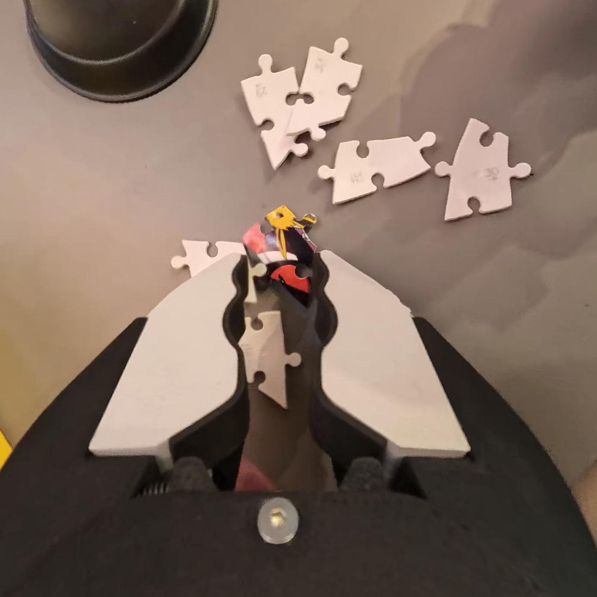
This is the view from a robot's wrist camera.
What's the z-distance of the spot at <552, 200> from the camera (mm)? approximately 138 mm
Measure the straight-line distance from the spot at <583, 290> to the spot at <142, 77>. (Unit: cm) approximately 20.2 cm
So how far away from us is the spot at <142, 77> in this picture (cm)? approximately 14.0 cm
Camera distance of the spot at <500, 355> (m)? approximately 0.143 m
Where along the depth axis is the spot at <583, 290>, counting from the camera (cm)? approximately 13.9 cm
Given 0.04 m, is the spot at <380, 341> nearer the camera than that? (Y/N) N
